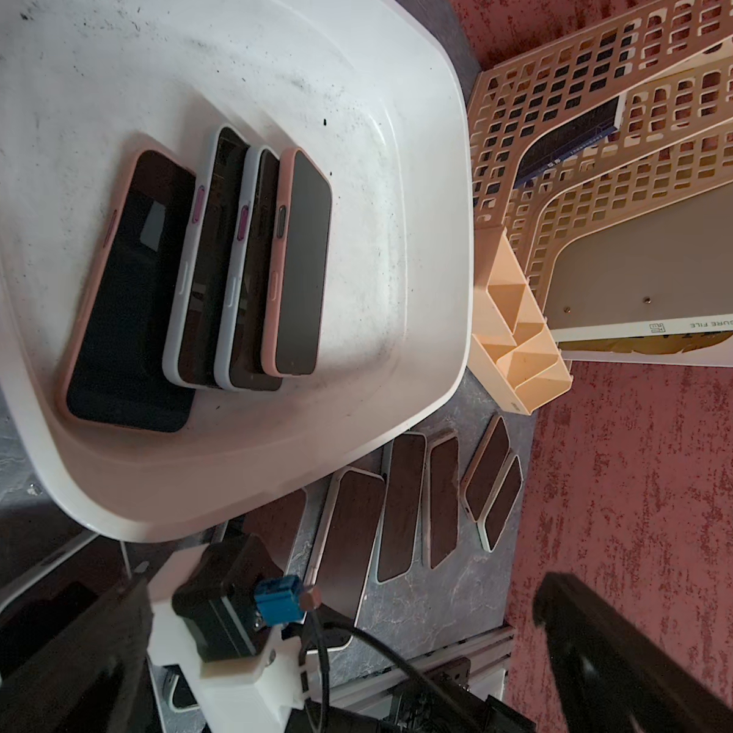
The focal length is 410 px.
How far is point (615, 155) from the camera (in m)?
0.453
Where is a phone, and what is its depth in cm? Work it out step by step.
Position in the image: (304, 189)
Endpoints: (287, 375), (308, 156)
Size in the image = √((308 - 287)² + (375 - 156)²) = 220 px
True size ≈ 14.8 cm
Depth = focal length · true size / size in the image = 410 · 14.8 / 220 = 27.6 cm
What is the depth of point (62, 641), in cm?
7.3
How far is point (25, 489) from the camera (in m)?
0.209
